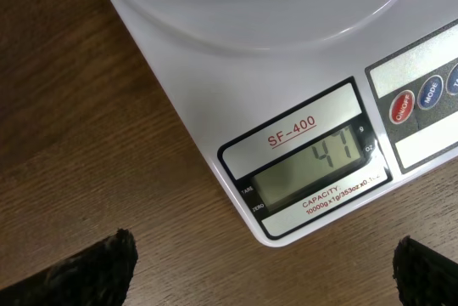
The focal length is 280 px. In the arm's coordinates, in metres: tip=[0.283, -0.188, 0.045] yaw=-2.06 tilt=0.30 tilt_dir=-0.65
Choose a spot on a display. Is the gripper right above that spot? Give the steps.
Display: at (332, 153)
Spot straight below the gripper: (264, 211)
Gap right in the picture: about 0.031 m
Gap up in the picture: about 0.028 m
Picture right, in the arm's axes = (cos(yaw), sin(yaw)) = (cos(-2.06), sin(-2.06)) = (-0.470, -0.883)
Picture up, in the arm's axes = (-sin(yaw), cos(yaw)) = (0.883, -0.470)
Move = gap right * picture right + gap up * picture up = 0.031 * (-0.470, -0.883) + 0.028 * (0.883, -0.470) = (0.010, -0.041) m
New position = tip + move = (0.283, -0.188) + (0.010, -0.041) = (0.293, -0.229) m
Length of the move = sqrt(0.010^2 + (-0.041)^2) = 0.042 m
Lined up (within 0.02 m)? 0.042 >= 0.02, so no
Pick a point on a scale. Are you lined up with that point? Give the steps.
Scale: at (334, 94)
Spot straight below the gripper: (264, 211)
Gap right in the picture: about 0.030 m
Gap up in the picture: about 0.054 m
Picture right, in the arm's axes = (cos(yaw), sin(yaw)) = (cos(-2.06), sin(-2.06)) = (-0.470, -0.883)
Picture up, in the arm's axes = (-sin(yaw), cos(yaw)) = (0.883, -0.470)
Move = gap right * picture right + gap up * picture up = 0.030 * (-0.470, -0.883) + 0.054 * (0.883, -0.470) = (0.034, -0.052) m
New position = tip + move = (0.283, -0.188) + (0.034, -0.052) = (0.317, -0.240) m
Length of the move = sqrt(0.034^2 + (-0.052)^2) = 0.062 m
Lined up (within 0.02 m)? 0.062 >= 0.02, so no
